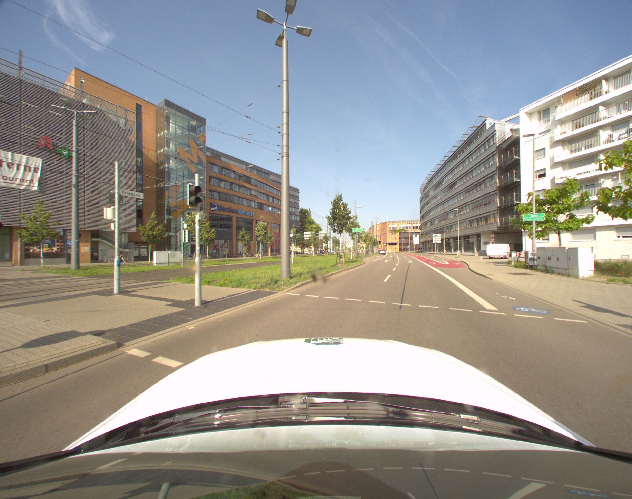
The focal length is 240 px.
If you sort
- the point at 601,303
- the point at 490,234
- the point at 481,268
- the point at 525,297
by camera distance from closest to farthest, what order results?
the point at 601,303
the point at 525,297
the point at 481,268
the point at 490,234

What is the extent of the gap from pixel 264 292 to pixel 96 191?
43.9 meters

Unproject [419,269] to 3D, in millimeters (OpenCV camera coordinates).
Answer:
(7243, 1577, 17378)

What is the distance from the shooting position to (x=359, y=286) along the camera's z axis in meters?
9.65

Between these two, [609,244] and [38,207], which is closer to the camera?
[38,207]

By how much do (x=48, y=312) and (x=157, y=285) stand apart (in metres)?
4.12

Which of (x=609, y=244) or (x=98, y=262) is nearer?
(x=609, y=244)

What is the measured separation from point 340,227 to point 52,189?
3739 centimetres

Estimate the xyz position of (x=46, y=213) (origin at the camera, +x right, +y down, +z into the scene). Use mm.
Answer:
(-28622, -3576, 24682)

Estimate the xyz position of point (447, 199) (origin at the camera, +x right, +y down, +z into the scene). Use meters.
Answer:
(33.07, -12.57, 61.80)

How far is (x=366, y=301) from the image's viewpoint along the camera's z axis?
699 cm

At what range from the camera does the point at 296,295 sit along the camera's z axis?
7.76 metres

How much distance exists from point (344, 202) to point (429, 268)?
8.65m

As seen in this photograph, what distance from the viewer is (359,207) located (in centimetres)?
3975

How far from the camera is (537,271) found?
13.6 m

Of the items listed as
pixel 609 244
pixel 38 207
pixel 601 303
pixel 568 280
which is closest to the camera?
pixel 601 303

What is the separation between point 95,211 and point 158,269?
81.3 ft

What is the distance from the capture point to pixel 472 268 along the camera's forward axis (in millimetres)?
17147

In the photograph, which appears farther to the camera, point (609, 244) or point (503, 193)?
point (503, 193)

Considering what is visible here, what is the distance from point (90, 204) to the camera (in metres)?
33.2

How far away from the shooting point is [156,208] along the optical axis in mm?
45223

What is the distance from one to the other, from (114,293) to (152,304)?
2.56 metres

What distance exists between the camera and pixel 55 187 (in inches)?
1187
